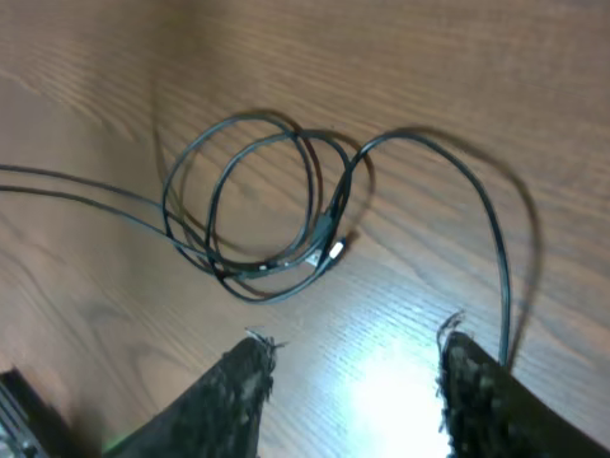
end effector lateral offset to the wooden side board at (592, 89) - Right: 14.0 centimetres
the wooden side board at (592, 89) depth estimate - 23.0 centimetres
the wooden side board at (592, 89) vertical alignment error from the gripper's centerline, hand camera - Up: 4.6 centimetres
